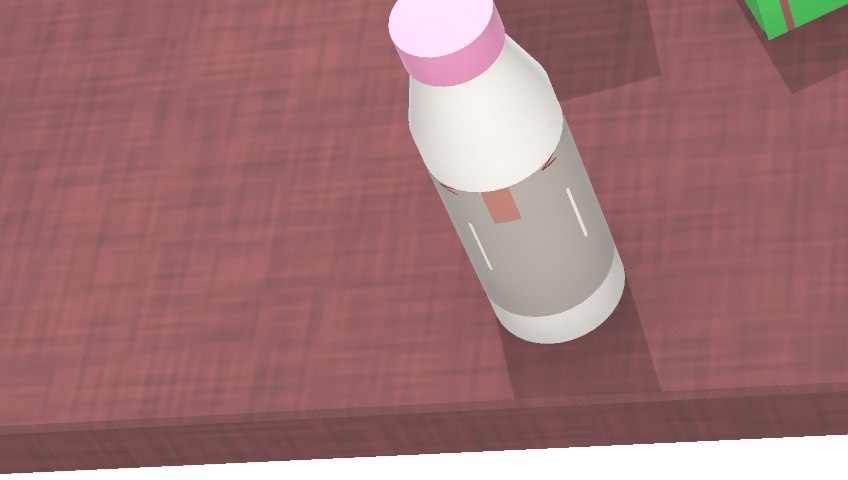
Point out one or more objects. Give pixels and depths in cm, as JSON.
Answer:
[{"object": "bottle", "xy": [507, 170], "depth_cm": 78.9}]

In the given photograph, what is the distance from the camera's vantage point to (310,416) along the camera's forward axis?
86.8cm

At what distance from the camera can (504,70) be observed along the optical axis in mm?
774

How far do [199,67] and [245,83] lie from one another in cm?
2.1

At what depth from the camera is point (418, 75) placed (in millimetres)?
769

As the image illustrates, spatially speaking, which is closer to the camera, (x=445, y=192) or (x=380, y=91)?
(x=445, y=192)

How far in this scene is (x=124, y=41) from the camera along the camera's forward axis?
98.7cm

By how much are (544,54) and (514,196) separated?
13.9 cm

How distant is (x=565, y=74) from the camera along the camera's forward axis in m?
0.919

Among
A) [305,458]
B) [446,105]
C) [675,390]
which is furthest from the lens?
[305,458]

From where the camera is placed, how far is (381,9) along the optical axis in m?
0.960

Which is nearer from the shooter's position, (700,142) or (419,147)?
(419,147)

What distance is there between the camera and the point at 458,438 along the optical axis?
2.845 ft

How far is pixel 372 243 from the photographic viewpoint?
2.952 feet

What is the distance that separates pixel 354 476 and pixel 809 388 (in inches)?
40.31

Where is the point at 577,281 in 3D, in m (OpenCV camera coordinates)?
(0.046, 0.012, 0.836)

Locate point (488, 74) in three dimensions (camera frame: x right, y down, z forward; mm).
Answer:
(18, -46, 771)

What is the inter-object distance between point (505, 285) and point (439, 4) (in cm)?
10.5
